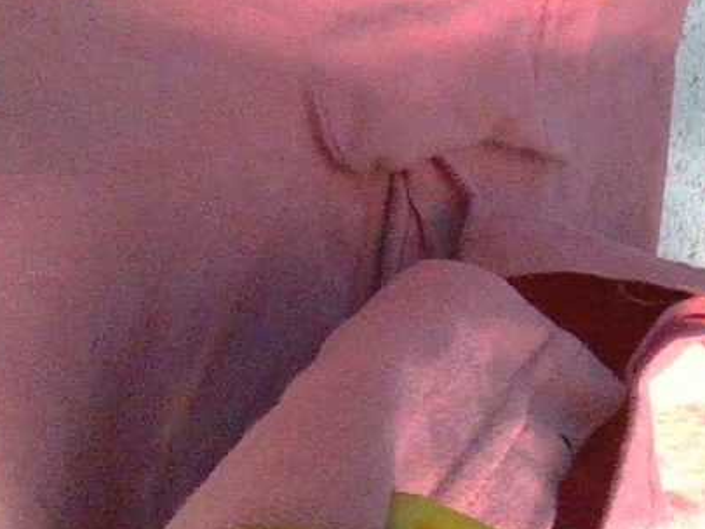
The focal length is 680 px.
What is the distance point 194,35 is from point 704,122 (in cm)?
23.3

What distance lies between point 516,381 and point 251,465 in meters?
0.047

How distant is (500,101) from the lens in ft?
0.690

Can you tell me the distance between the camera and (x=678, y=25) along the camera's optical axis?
263 millimetres

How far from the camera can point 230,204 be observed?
175 millimetres

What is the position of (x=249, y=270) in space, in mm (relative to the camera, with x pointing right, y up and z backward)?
(-27, -2, -180)

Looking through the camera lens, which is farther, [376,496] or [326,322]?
[326,322]

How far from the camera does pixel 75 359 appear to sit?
158 mm

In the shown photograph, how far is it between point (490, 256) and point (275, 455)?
12.1 centimetres

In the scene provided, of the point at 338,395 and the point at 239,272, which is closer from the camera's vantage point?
the point at 338,395

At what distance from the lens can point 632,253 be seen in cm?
17.2

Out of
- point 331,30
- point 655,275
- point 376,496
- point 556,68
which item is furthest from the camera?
point 556,68

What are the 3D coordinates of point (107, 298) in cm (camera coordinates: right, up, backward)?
(-5.8, -0.8, -16.1)

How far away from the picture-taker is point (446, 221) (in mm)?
208

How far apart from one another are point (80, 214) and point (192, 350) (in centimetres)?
4.3

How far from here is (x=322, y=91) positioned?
183 mm

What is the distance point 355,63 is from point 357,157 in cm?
2.5

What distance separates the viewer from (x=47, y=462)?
157 mm

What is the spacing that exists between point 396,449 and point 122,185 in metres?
0.102

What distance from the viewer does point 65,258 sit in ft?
0.508

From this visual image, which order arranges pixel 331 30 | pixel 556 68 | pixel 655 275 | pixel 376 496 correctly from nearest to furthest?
pixel 376 496, pixel 655 275, pixel 331 30, pixel 556 68

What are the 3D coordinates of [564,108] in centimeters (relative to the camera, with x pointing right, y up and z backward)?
(7.3, 5.4, -23.4)
